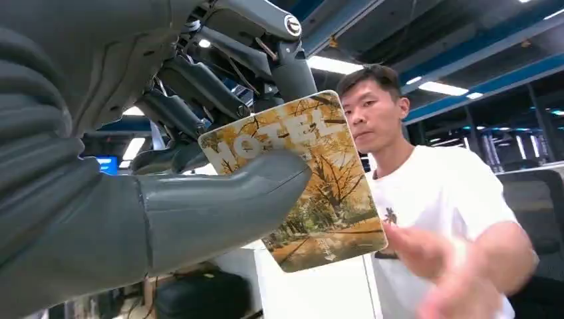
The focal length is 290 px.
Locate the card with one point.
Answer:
[339, 189]

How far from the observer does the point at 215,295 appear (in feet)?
2.545

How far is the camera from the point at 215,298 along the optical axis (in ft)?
2.535
